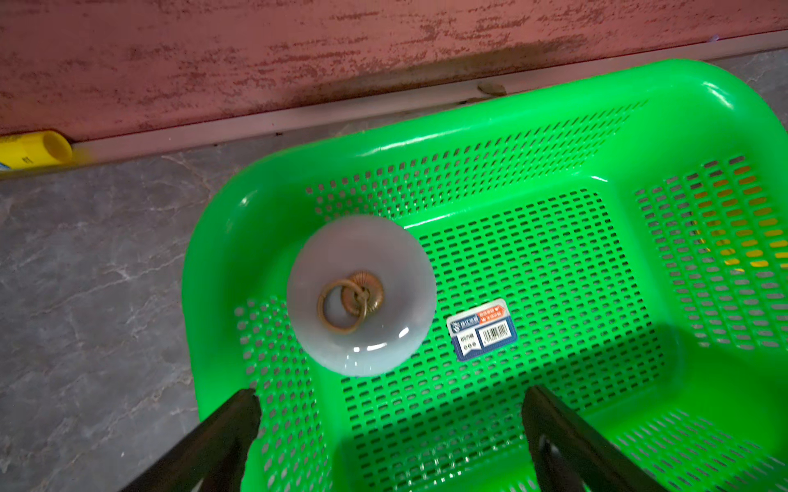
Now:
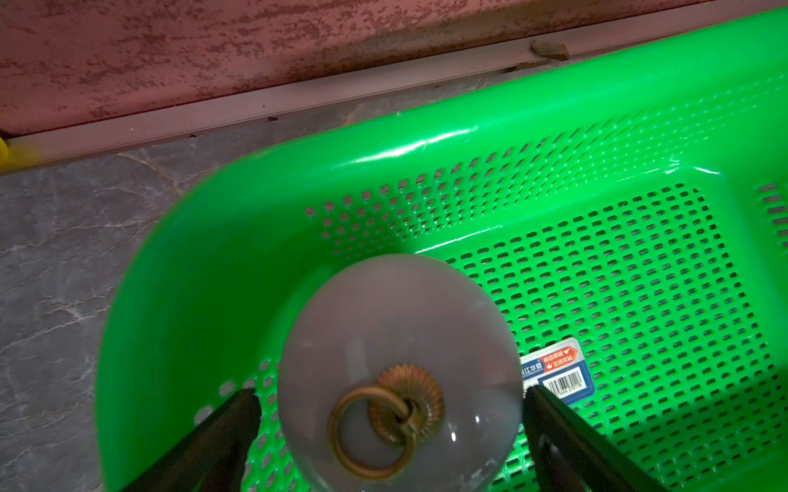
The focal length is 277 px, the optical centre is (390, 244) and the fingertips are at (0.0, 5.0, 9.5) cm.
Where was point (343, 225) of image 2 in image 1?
[331, 204]
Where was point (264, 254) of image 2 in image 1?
[278, 217]
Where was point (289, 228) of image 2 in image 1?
[295, 200]
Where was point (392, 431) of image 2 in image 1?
[354, 307]
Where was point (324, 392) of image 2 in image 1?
[316, 286]
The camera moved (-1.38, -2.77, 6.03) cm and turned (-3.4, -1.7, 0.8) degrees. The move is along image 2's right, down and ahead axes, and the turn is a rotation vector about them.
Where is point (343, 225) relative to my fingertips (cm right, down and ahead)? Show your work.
In image 1: (331, 204)
Lens distortion: small, but non-square pixels can throw off triangulation
Estimated depth ≈ 12.2 cm
Right of the camera = (x − centre x) × depth / focal length = (343 − 390) × 12.2 / 277 = -2.1 cm
Down from the camera = (y − centre y) × depth / focal length = (225 − 244) × 12.2 / 277 = -0.8 cm
Offset = (right, down, depth) − fingertips = (-2.1, -0.8, 12.2) − (0.0, 5.0, 9.5) = (-2.1, -5.8, 2.7) cm
Would closing now pinch that exact spot? no
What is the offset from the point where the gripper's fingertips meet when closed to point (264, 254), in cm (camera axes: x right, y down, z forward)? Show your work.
In image 1: (278, 217)
Lens distortion: small
Without the rotation = (278, 217) rotated by (3.4, 1.7, -0.8) degrees = (286, 202)
Parallax in y = 202 − 254 = -52 px
Pixels from centre = 202 − 244 = -42 px
Depth = (focal length × move down − pixels from centre × move ahead) / parallax = (277 × (-2.77) − (-42) × 6.03) / (-52) = (-767.29 − (-253.26)) / (-52) = -514.03 / (-52) = 9.9 cm
Right of the camera = (x − centre x) × depth / focal length = (264 − 390) × 9.9 / 277 = -4.5 cm
Down from the camera = (y − centre y) × depth / focal length = (254 − 244) × 9.9 / 277 = 0.4 cm
Offset = (right, down, depth) − fingertips = (-4.5, 0.4, 9.9) − (0.0, 5.0, 9.5) = (-4.5, -4.6, 0.4) cm
Would closing now pinch that exact spot? no
